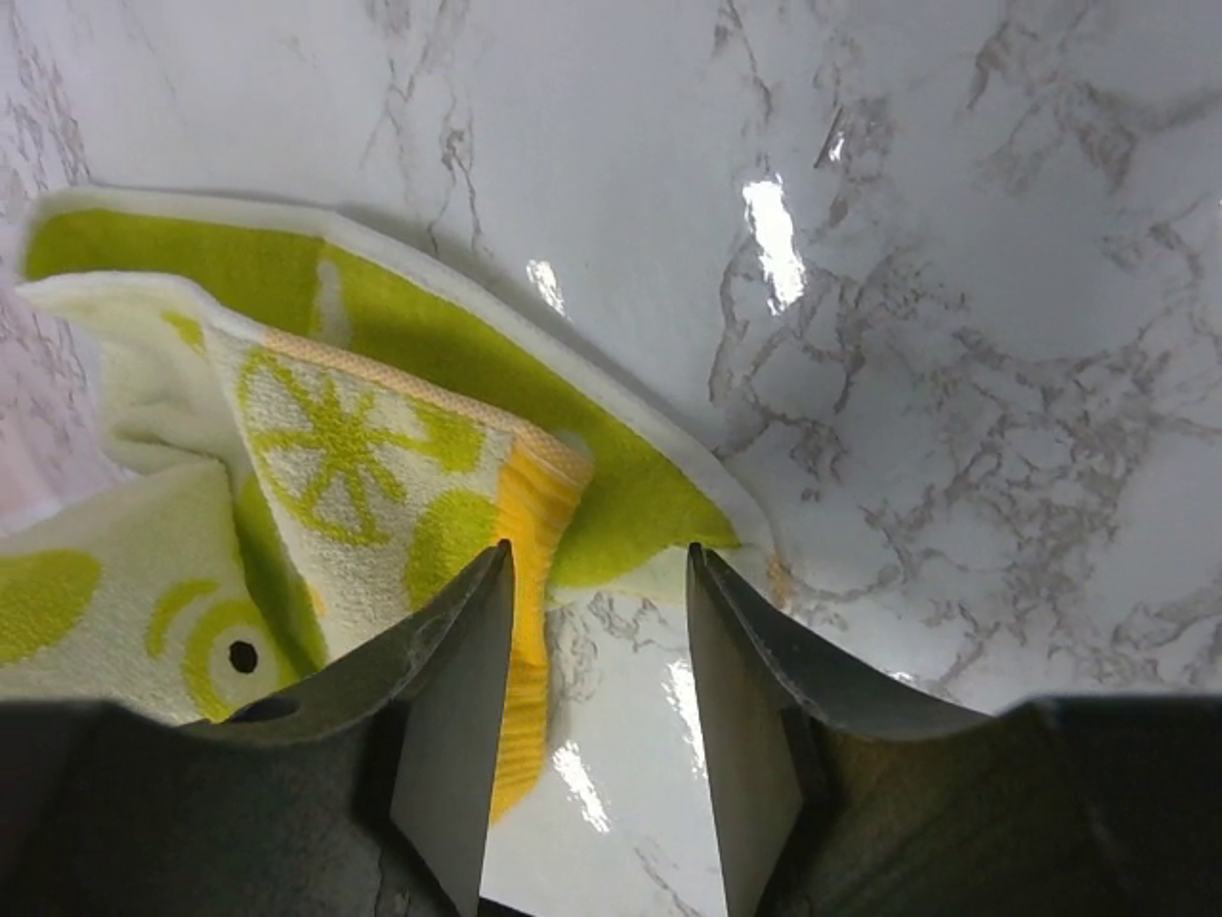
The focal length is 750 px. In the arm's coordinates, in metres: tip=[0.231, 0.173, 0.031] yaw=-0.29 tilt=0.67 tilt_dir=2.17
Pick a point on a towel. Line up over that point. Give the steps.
Towel: pixel (388, 425)
Spot straight below the gripper: (633, 531)
Gap right in the picture ≈ -0.052 m
Gap up in the picture ≈ 0.020 m
Picture right, in the arm's axes = (cos(yaw), sin(yaw)) = (cos(-0.29), sin(-0.29)) = (0.958, -0.286)
Picture up, in the arm's axes = (-sin(yaw), cos(yaw)) = (0.286, 0.958)
Move = gap right · picture right + gap up · picture up = -0.052 · (0.958, -0.286) + 0.020 · (0.286, 0.958) = (-0.044, 0.034) m
Goal = tip + move = (0.231, 0.173) + (-0.044, 0.034) = (0.187, 0.207) m
Length of the move = √((-0.044)² + 0.034²) = 0.056 m
Lined up already (within 0.02 m)? 0.056 ≥ 0.02, so no
